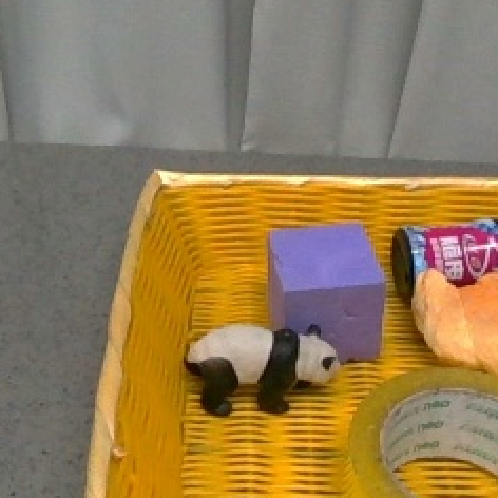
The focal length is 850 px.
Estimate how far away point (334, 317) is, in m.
0.468
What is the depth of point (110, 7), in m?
0.650
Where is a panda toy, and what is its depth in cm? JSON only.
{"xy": [237, 355], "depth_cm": 44.0}
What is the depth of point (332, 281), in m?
0.459
